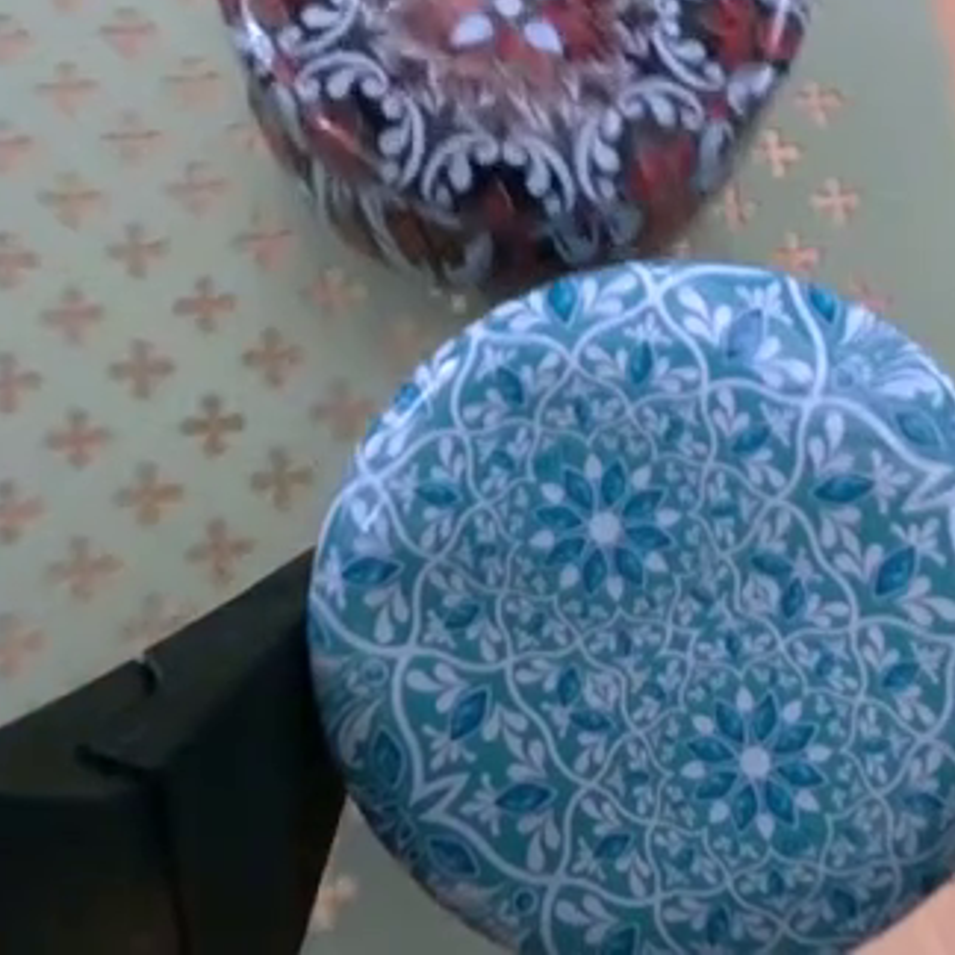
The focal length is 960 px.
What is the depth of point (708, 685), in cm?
7.8
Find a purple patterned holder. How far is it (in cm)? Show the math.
Position in the image: (514, 51)
Edge pixels: (252, 92), (773, 92)
Apparent size = 773 − 252 = 521 px
True size ≈ 5.3 cm
Depth = focal length × true size ÷ apparent size = 960 × 5.3 ÷ 521 = 9.8 cm
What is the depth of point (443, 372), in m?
0.082
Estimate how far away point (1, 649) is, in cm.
11.0
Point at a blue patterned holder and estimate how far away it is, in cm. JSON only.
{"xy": [679, 596], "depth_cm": 7.8}
